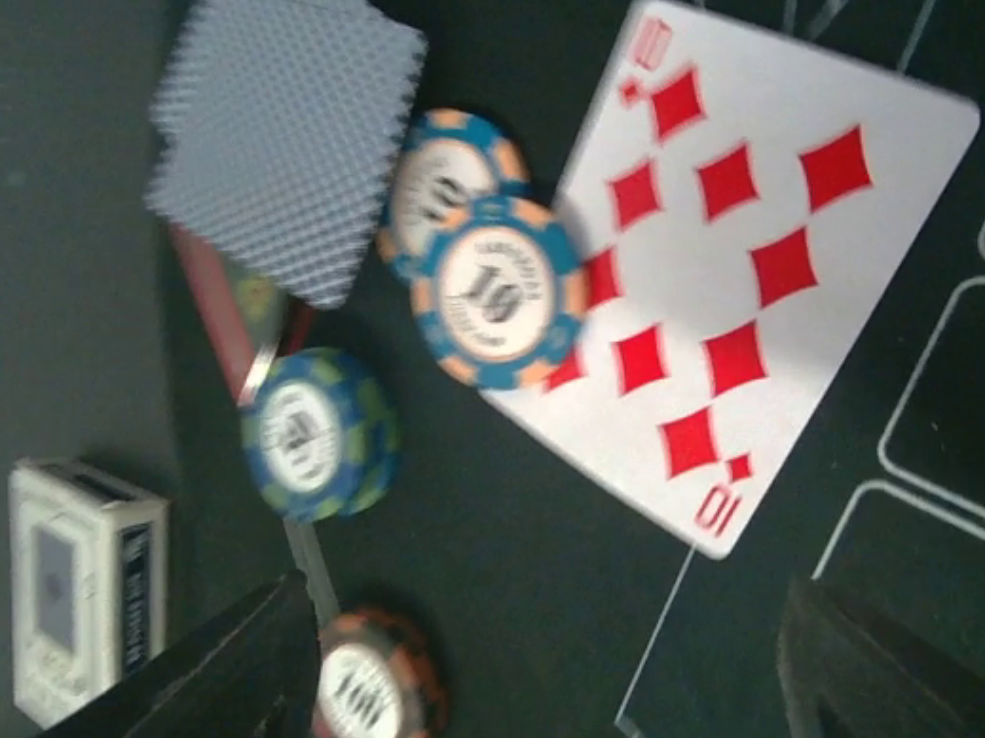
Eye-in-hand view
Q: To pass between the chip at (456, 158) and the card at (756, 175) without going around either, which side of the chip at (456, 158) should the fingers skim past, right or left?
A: right
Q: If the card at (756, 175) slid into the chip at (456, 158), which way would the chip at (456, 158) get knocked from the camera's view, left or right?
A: left
